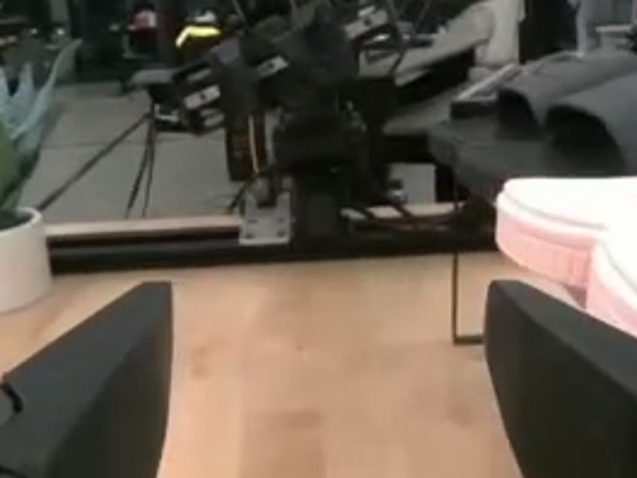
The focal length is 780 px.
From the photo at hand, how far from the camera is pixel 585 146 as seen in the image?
1.333 ft

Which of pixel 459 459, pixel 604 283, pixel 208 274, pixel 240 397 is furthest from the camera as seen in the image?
pixel 208 274

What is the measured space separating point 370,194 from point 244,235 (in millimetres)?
137

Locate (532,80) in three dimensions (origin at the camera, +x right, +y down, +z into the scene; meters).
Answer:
(0.120, -0.090, 0.446)

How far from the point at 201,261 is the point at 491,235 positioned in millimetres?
287

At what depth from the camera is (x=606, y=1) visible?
4651mm

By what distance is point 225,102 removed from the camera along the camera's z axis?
1.963 ft

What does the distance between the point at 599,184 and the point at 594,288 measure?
0.10m

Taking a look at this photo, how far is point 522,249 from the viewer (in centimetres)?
28.7

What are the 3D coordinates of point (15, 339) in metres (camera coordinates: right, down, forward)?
(-0.246, 0.081, 0.624)

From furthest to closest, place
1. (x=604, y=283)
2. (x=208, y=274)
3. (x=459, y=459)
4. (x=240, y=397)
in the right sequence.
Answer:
(x=208, y=274), (x=240, y=397), (x=459, y=459), (x=604, y=283)

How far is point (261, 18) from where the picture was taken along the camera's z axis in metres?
0.60

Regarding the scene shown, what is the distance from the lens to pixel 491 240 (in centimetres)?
78.8

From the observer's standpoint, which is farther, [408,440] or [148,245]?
[148,245]

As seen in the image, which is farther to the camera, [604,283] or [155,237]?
[155,237]

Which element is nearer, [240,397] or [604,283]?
[604,283]

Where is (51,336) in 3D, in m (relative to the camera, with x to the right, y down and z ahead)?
(-0.217, 0.079, 0.626)

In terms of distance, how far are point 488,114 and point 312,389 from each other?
8.40 inches

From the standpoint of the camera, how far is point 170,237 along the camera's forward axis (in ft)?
2.69

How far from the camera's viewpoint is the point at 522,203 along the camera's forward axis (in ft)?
0.95

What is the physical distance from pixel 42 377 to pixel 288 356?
50.9 cm

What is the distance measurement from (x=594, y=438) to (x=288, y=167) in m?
0.67

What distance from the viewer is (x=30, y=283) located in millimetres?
695
